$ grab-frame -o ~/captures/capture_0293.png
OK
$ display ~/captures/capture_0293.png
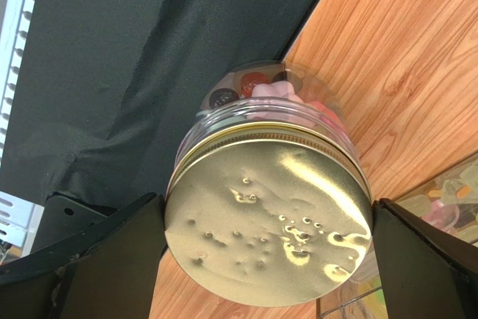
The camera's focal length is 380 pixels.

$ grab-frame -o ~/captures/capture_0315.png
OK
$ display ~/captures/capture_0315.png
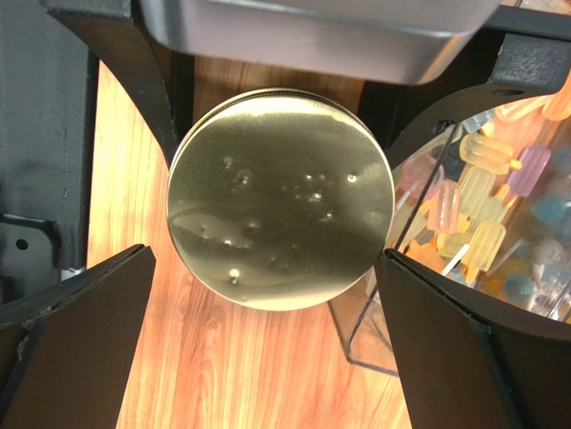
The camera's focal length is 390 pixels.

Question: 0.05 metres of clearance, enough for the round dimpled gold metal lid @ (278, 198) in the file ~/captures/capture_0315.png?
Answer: no

